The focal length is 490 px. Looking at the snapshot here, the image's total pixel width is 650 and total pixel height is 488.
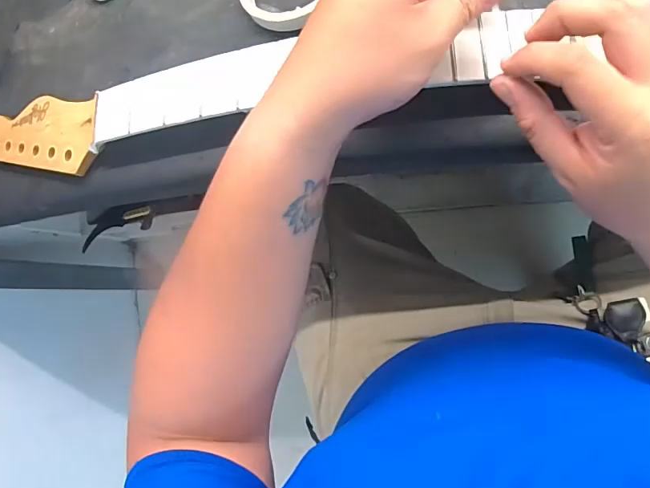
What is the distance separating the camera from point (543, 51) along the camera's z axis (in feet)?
0.660

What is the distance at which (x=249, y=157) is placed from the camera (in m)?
0.243

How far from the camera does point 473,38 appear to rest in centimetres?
29.9

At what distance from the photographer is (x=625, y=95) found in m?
0.181

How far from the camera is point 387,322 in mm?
534

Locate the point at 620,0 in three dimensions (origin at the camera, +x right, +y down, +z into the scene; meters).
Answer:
(0.131, -0.119, 0.181)

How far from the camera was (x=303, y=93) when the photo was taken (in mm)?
222

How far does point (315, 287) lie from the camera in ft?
1.919

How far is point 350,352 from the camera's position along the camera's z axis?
55.0cm

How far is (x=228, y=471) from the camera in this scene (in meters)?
0.284
